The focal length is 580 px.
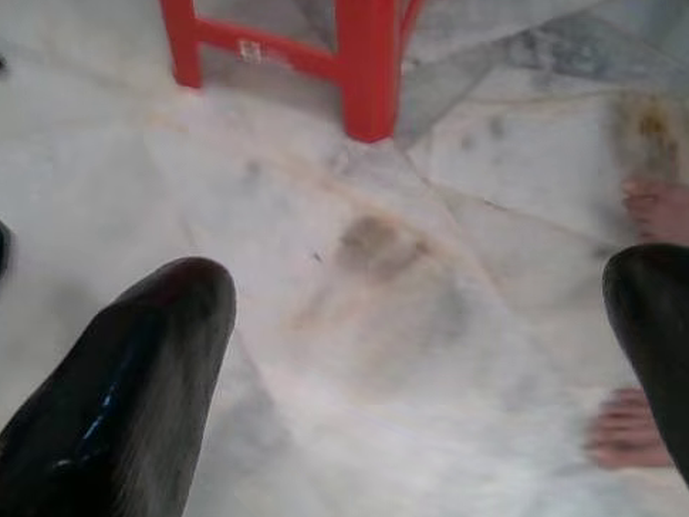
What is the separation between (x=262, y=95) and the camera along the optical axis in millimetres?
824

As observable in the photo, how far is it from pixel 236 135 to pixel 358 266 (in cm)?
25.8

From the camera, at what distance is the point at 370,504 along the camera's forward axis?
629mm

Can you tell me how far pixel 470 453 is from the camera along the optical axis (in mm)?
647

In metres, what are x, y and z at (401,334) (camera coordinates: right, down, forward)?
(0.069, 0.092, 0.697)

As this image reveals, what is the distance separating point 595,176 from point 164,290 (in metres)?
0.798

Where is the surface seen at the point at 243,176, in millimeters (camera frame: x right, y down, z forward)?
(-136, -110, 781)

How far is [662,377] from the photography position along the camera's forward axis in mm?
86

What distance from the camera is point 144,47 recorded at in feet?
2.784

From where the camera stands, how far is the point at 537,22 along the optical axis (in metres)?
0.851

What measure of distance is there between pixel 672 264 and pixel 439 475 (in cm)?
60.8

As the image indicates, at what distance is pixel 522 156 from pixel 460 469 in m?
0.413

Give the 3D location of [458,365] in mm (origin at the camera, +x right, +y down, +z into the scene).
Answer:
(135, 128, 682)

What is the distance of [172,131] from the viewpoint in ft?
2.653

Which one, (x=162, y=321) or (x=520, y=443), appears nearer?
(x=162, y=321)

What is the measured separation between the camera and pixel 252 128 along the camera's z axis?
80.7 centimetres

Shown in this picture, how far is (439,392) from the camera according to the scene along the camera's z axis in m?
0.672

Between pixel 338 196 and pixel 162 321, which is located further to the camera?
pixel 338 196

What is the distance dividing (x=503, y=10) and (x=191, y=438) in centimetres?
90.3

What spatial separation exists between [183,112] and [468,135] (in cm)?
39.8
